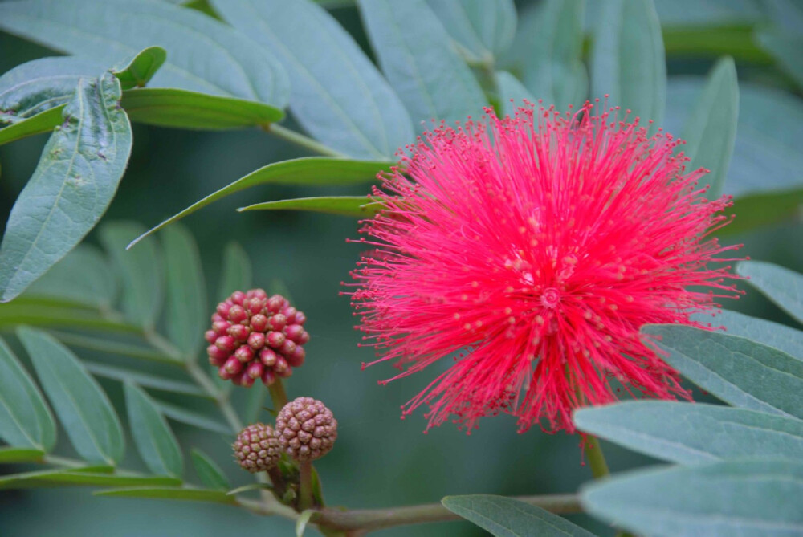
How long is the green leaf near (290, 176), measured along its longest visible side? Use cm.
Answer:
4.8 centimetres
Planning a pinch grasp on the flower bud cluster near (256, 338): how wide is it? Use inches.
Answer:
0.7 inches
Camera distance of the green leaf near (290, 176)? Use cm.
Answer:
19.1 centimetres
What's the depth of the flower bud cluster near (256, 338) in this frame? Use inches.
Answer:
7.1 inches
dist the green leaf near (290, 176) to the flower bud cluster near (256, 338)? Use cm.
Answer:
3.0 centimetres
